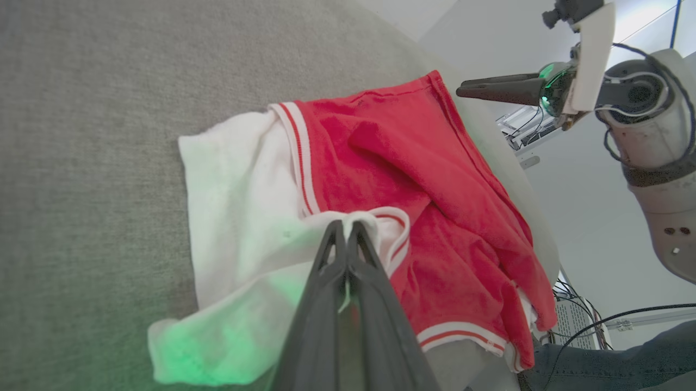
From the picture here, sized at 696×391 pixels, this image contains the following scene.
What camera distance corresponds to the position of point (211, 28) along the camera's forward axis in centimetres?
15.8

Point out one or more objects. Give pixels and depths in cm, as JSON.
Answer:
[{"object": "floor", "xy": [616, 239], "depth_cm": 99.8}]

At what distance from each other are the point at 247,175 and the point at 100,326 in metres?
0.08

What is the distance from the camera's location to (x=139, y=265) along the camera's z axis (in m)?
0.10

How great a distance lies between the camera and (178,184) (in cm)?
11.6

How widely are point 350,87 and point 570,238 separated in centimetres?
134.1

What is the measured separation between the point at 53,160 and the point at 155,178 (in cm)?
3.3

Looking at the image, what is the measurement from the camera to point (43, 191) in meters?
0.09

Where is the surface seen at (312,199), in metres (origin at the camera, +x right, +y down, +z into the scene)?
(-0.019, 0.006, 0.156)

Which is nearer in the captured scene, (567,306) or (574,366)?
(574,366)

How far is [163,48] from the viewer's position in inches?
5.34

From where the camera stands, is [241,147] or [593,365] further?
[593,365]

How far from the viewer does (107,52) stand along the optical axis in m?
0.12

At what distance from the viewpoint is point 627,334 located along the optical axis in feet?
3.22

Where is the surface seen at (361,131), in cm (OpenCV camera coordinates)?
(1.2, -4.3, 20.1)

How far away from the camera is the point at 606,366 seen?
1.879 ft

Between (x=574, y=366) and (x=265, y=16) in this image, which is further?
(x=574, y=366)

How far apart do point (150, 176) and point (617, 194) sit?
4.751 ft
